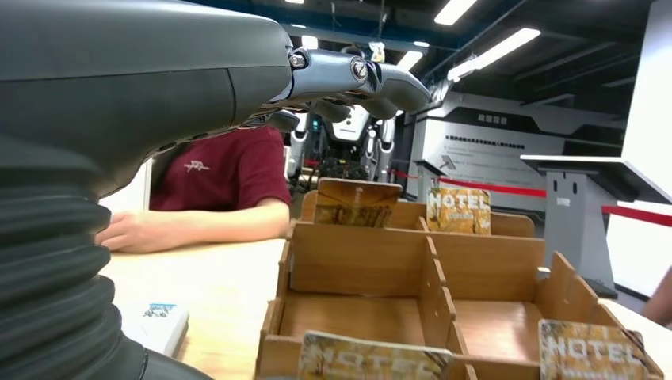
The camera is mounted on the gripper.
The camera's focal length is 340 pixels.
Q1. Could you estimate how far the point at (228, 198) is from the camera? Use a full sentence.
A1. Looking through the camera, the point at (228, 198) is about 83.1 centimeters away.

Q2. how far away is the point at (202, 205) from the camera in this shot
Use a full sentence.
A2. From the viewpoint of this photo, the point at (202, 205) is 83.2 centimeters away.

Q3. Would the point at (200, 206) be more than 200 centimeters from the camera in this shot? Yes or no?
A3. No

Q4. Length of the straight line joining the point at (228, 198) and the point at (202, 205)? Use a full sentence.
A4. The straight-line distance between the point at (228, 198) and the point at (202, 205) is 6.7 centimeters.

